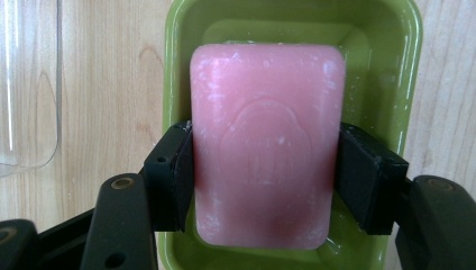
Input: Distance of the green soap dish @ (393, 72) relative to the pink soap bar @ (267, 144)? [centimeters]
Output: 5.5 centimeters
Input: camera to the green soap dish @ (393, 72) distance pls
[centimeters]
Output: 8.8 centimeters
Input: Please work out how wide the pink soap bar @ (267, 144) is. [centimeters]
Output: 4.7 centimeters
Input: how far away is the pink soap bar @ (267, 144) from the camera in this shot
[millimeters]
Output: 76 millimeters
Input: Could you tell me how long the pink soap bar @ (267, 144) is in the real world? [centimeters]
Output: 6.8 centimeters
